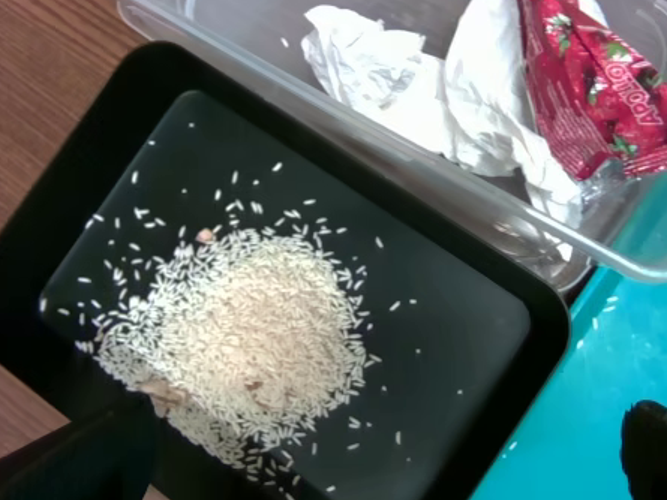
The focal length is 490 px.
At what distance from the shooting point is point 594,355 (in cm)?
24.5

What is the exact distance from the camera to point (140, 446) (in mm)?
94

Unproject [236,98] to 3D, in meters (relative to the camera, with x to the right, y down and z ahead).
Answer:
(-0.055, -0.087, 0.286)

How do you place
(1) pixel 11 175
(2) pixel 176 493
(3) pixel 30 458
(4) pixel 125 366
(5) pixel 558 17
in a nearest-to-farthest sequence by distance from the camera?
1. (3) pixel 30 458
2. (5) pixel 558 17
3. (2) pixel 176 493
4. (4) pixel 125 366
5. (1) pixel 11 175

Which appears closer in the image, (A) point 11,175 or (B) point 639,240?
(B) point 639,240

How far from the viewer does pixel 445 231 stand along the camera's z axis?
253 millimetres

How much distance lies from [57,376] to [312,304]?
14.4 centimetres

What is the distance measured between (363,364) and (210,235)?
11.5 cm

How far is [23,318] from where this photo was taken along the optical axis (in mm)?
305

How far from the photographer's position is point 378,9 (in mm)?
285

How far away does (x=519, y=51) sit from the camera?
0.230 meters

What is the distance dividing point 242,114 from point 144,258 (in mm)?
102

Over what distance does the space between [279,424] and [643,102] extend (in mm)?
240

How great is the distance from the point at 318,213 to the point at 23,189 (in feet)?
0.620

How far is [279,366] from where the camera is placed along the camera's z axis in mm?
277

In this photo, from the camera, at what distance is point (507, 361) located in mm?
254

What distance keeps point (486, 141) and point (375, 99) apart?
55mm

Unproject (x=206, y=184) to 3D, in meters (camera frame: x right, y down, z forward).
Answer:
(-0.074, -0.038, 0.297)

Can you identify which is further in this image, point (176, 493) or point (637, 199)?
point (176, 493)

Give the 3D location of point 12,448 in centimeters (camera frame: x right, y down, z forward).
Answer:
(-18.7, 11.7, 30.9)

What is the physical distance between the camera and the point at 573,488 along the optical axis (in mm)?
242

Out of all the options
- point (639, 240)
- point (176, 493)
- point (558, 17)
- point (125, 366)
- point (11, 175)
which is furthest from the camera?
point (11, 175)
